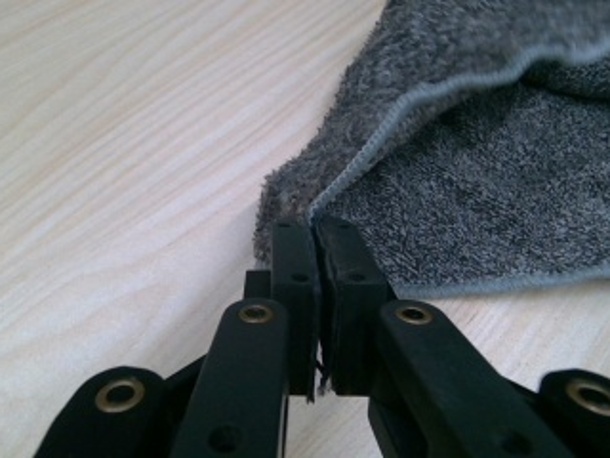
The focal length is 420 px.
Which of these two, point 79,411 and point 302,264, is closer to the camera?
point 79,411

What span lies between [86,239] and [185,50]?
12.2 cm

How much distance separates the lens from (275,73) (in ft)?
0.729

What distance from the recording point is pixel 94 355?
0.479 ft

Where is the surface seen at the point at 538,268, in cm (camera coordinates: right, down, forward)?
(9.5, 1.6, 17.5)

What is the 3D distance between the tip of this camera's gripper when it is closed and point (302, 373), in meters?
0.039

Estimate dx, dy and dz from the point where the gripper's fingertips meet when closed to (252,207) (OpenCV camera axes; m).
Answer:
(-0.024, -0.017, 0.068)

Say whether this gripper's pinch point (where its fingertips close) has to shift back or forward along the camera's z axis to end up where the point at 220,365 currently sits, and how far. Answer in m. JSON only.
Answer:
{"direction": "back", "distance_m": 0.055}

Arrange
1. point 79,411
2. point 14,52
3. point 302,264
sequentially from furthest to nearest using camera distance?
point 14,52, point 302,264, point 79,411

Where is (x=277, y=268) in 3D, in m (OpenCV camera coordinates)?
(-0.006, 0.008, 0.085)

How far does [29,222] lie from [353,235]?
147 millimetres

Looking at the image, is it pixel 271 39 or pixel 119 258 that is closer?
pixel 119 258

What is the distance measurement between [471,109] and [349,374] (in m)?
0.172

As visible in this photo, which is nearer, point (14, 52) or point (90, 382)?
point (90, 382)

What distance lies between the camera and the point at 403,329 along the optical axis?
0.231 ft

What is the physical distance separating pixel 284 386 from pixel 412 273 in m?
0.118

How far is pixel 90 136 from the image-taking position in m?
0.193

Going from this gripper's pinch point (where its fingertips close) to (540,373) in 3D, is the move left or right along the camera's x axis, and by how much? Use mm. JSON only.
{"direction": "right", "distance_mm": 85}

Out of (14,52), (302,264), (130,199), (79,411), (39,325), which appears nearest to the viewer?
(79,411)

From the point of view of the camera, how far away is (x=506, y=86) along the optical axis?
218mm

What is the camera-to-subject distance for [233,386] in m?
0.056

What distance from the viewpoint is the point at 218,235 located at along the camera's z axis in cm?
17.3

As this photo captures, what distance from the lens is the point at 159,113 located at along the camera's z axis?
0.665 feet

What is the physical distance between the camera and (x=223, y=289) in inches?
6.40

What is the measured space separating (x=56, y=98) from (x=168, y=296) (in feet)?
0.417

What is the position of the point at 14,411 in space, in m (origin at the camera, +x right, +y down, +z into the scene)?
(-0.101, 0.063, 0.135)

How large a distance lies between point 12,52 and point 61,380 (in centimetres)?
18.5
